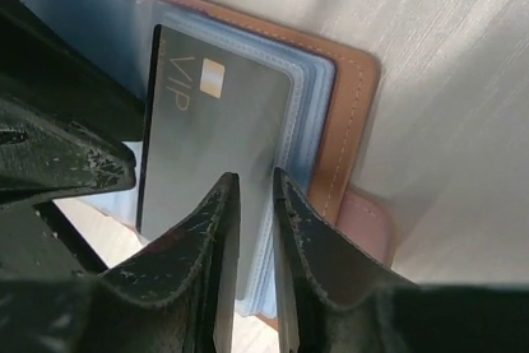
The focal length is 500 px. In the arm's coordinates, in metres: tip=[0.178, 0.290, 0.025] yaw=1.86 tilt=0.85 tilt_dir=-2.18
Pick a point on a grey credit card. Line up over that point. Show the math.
Grey credit card: at (216, 103)
Spot straight below the gripper: (268, 176)
Offset right in the image ≈ -0.019 m
Offset up in the image ≈ 0.020 m
Image right, in the arm's axes = (cos(yaw), sin(yaw)) = (cos(1.86), sin(1.86)) = (-0.285, 0.958)
Image up, in the arm's axes = (-sin(yaw), cos(yaw)) = (-0.958, -0.285)
Move = offset right · image right + offset up · image up = -0.019 · (-0.285, 0.958) + 0.020 · (-0.958, -0.285) = (-0.014, -0.024) m
Goal = tip + move = (0.178, 0.290) + (-0.014, -0.024) = (0.164, 0.266) m
Length of the move = √((-0.014)² + (-0.024)²) = 0.028 m
Lined up to begin with (within 0.02 m)? 0.028 ≥ 0.02, so no
